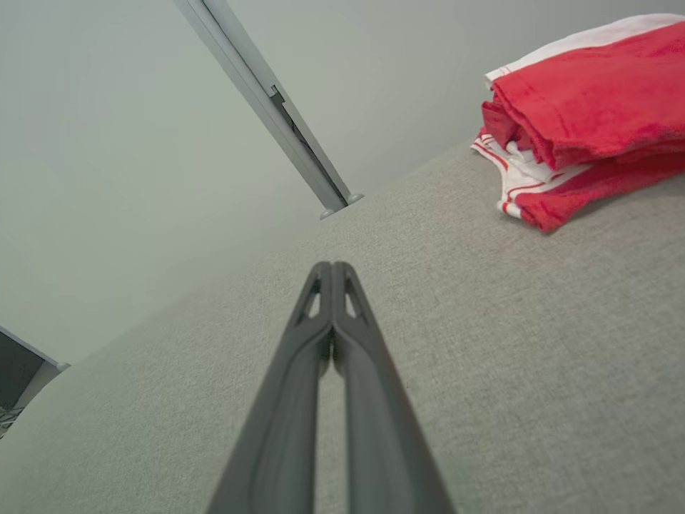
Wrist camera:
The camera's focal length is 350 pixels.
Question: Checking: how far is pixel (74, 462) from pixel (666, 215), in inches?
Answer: 20.2 inches

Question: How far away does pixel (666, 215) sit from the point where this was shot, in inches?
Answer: 7.6 inches

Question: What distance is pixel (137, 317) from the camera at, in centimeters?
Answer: 92.6 centimeters

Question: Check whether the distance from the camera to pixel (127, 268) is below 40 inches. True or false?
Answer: True

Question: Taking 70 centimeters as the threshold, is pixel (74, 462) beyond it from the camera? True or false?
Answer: False

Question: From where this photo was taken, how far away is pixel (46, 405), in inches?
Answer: 20.0 inches

